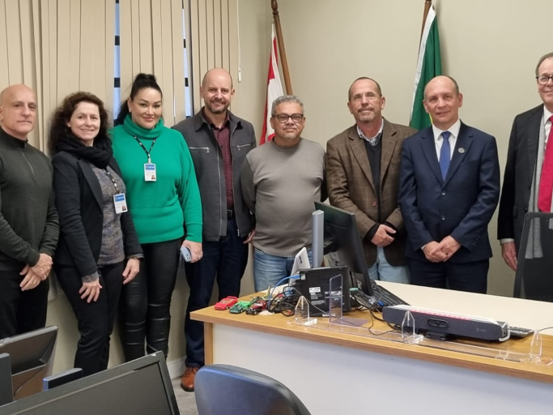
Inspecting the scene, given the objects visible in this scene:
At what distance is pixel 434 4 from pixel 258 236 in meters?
2.02

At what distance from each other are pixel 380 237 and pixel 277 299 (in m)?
1.05

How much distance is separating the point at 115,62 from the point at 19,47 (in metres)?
0.66

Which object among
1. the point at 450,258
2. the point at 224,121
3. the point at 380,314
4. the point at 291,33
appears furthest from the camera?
the point at 291,33

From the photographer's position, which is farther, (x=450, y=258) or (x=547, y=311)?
(x=450, y=258)

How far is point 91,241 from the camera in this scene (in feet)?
9.84

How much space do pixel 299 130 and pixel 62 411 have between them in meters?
2.52

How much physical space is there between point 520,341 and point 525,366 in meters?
0.26

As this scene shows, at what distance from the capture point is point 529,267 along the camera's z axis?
260cm

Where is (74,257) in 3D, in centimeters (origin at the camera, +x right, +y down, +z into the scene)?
(-100, 25, 291)

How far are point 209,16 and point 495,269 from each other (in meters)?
2.62

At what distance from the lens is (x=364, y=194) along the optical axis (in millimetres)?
3397

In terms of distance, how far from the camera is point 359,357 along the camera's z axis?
1.96m

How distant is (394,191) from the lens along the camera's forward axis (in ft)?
11.2

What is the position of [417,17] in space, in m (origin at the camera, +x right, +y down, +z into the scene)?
(0.99, -1.33, 4.13)

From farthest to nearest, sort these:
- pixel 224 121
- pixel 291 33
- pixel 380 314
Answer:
pixel 291 33, pixel 224 121, pixel 380 314

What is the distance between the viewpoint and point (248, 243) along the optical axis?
12.5 ft

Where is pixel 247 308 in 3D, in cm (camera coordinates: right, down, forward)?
(-11, 40, 232)

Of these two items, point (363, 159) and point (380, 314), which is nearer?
point (380, 314)

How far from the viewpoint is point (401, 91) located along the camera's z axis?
4224 millimetres

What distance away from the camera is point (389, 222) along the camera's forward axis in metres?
3.31

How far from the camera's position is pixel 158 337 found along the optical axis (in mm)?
3531
